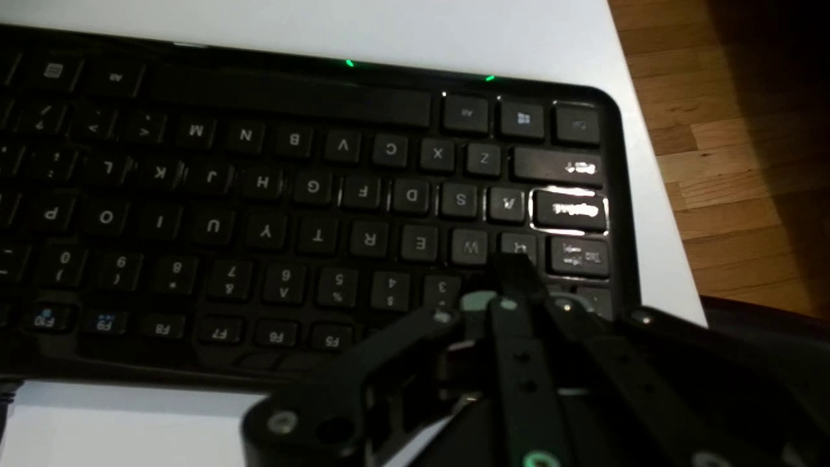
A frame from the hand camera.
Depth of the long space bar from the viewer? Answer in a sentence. In this image, the depth of the long space bar is roughly 19.4 centimetres.
